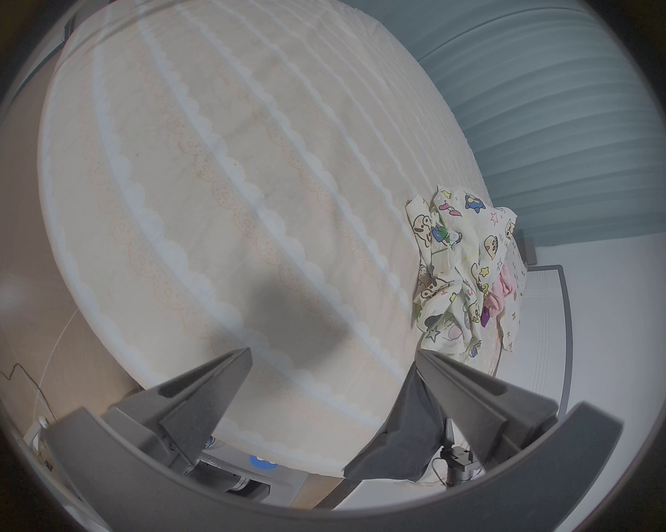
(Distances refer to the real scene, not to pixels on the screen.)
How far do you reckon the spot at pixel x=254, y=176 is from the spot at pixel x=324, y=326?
148 mm
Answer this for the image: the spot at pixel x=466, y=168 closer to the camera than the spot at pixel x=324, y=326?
No
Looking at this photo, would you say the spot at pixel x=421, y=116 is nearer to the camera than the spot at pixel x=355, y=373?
No
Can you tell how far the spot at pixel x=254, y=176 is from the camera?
137 mm
